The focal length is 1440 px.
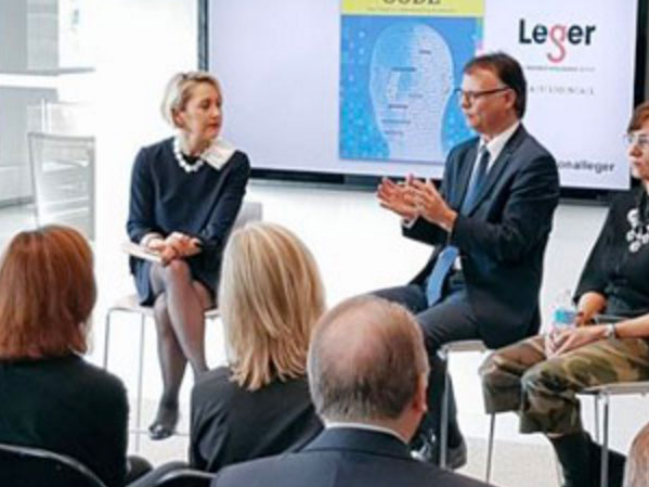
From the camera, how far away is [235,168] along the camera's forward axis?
5071 millimetres

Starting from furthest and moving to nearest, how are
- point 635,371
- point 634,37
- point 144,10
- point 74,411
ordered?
point 144,10
point 634,37
point 635,371
point 74,411

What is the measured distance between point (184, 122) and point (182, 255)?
0.48m

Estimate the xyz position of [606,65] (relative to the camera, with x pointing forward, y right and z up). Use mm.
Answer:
(5027, 995, 628)

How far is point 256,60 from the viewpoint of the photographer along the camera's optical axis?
564 cm

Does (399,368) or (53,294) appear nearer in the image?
(399,368)

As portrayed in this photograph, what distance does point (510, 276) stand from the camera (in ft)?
14.0

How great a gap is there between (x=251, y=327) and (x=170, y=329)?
7.14ft

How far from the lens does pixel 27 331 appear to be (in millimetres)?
3043

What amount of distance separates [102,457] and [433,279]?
1752mm

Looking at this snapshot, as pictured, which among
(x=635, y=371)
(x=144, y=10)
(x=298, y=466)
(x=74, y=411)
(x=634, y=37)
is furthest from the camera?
(x=144, y=10)

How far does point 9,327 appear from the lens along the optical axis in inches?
120

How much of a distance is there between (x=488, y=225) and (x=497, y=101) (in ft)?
1.32

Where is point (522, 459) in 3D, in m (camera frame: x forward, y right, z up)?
(5.19, 0.72, -0.78)

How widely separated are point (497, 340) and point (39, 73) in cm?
310

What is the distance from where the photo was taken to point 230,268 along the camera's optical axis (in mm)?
3164

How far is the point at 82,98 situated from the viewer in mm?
6410

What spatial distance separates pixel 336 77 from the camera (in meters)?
5.53

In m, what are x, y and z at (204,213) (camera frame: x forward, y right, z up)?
(5.05, -0.42, 0.11)

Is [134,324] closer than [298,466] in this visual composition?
No

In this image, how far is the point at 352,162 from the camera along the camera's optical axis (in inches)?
219

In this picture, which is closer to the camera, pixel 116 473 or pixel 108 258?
pixel 116 473

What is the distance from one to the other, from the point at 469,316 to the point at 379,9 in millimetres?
1574
